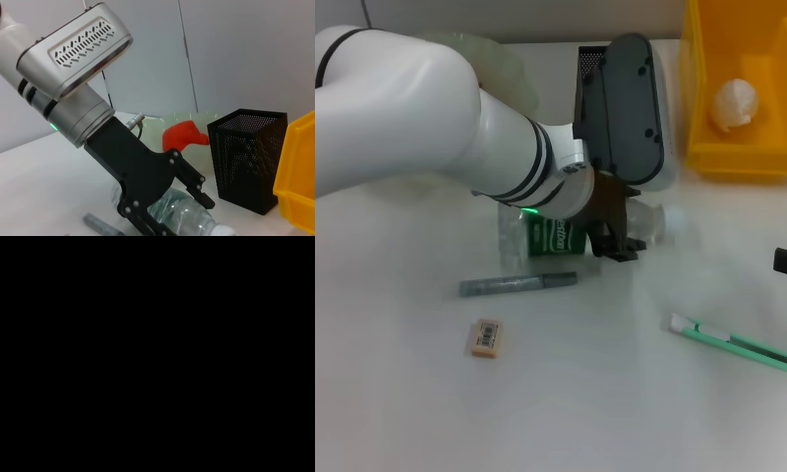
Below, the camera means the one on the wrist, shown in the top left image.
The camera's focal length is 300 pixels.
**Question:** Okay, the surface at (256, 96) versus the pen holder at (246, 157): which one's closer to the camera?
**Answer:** The pen holder at (246, 157).

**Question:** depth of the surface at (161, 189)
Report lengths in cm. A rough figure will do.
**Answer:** 28 cm.

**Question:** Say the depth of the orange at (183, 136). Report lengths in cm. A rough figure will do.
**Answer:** 54 cm.

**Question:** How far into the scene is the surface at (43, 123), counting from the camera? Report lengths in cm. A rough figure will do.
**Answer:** 91 cm.

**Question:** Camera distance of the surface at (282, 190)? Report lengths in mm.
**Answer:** 301 mm.

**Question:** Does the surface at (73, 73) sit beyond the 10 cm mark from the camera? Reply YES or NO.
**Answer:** YES.

